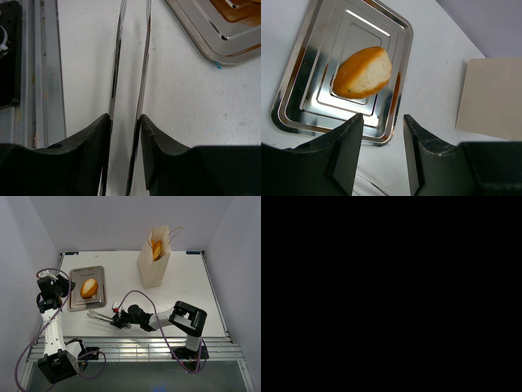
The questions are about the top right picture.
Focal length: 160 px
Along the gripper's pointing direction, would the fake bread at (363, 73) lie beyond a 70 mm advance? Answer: Yes.
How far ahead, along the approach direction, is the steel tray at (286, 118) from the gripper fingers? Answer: 7.1 cm.
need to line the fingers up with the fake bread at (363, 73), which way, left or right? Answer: Left.
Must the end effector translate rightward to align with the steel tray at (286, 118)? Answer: No.
